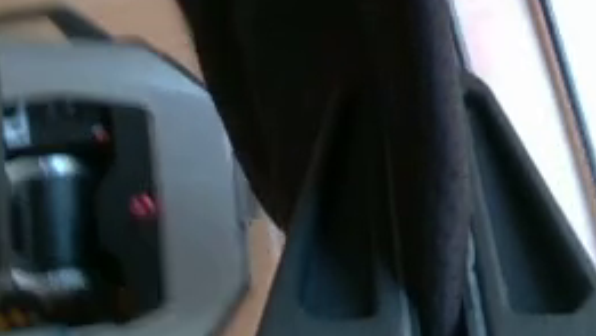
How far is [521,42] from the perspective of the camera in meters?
1.183

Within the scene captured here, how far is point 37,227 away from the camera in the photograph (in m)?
1.020

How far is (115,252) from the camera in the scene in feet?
3.218

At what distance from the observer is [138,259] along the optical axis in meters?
0.972

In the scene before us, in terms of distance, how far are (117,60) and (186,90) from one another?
0.339ft

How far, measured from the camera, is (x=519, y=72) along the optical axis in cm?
117.9

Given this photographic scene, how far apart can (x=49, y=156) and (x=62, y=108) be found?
0.070 metres

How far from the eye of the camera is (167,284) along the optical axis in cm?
96.3

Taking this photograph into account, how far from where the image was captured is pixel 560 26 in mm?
1176

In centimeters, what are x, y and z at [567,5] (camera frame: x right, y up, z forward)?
(45.0, 27.0, 117.9)

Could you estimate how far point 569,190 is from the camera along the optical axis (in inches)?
45.44

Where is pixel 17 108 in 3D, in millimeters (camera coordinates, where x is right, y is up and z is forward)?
(-376, 82, 1020)

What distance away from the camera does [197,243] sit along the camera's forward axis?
96.4cm

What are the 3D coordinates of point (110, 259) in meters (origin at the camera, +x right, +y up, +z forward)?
(-0.242, -0.118, 0.994)
